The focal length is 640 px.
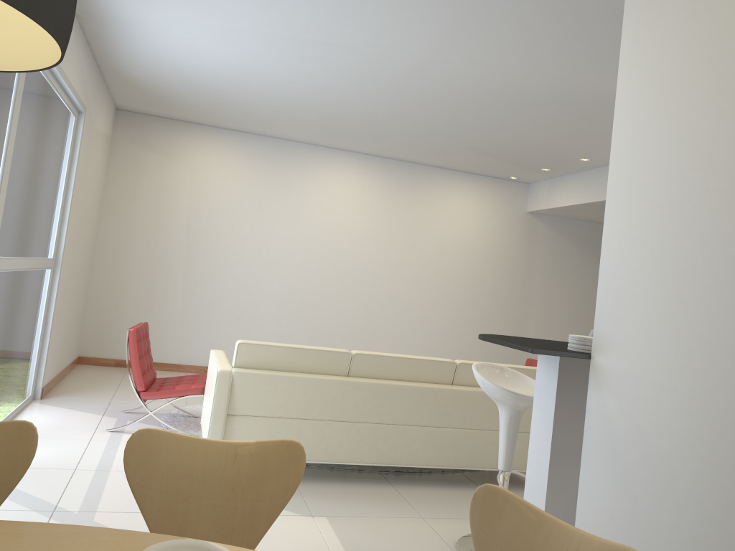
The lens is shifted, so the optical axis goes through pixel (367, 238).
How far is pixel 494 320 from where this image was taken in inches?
367

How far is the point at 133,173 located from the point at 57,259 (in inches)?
95.6

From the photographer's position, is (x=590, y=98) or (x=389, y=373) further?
(x=590, y=98)

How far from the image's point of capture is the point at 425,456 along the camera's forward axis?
14.8 feet

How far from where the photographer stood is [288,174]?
855cm

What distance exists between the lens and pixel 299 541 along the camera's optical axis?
3.35m

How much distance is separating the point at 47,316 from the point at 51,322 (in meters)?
0.07

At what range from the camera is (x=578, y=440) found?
3.07 meters

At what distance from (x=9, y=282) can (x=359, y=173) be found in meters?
5.17

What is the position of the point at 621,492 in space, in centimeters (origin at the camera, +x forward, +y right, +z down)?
(233, 93, 93)

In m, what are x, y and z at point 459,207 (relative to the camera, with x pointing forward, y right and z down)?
(9.23, 1.33, -0.44)

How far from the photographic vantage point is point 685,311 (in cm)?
215

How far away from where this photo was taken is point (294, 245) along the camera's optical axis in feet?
28.0

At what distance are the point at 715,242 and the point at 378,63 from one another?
11.9 feet

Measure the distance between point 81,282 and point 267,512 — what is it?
6073 millimetres

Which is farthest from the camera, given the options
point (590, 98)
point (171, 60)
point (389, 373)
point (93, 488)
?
point (171, 60)

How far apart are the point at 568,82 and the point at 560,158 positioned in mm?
2763

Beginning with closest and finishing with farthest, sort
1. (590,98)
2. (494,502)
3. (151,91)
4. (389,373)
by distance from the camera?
(494,502), (389,373), (590,98), (151,91)

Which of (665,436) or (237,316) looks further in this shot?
(237,316)

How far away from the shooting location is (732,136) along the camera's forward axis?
2061 millimetres

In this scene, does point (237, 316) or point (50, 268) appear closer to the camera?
point (50, 268)

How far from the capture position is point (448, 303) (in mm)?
9135

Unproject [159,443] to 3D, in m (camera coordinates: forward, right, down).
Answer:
(1.84, -0.60, 0.59)
